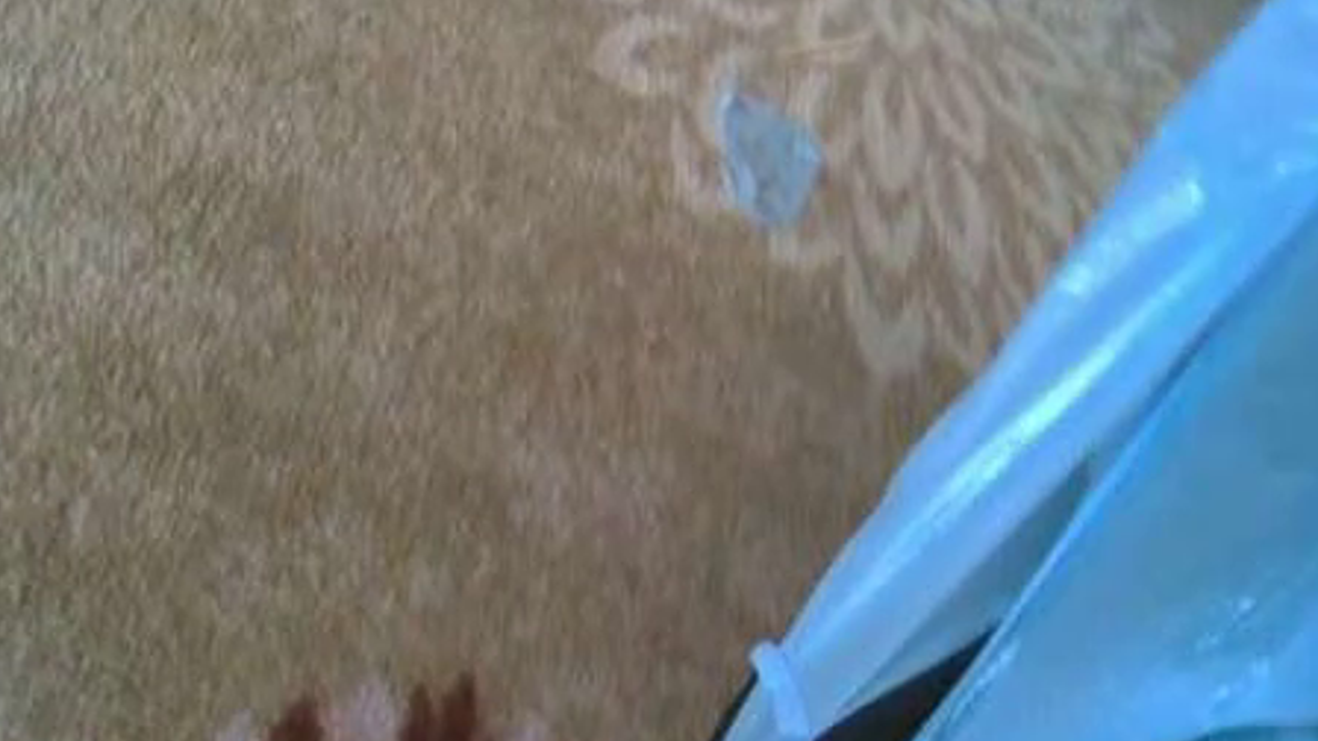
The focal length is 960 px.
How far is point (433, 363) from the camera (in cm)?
33.6
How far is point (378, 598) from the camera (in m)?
0.299
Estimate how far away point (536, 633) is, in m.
0.316
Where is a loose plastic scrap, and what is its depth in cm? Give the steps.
Location: (766, 151)
Endpoints: (716, 138), (813, 187)
Apparent span = √((813 − 716)² + (187 − 138)²) = 109 px
Physical span ≈ 4.9 cm
Depth = focal length × physical span / apparent span = 960 × 4.9 / 109 = 43.2 cm
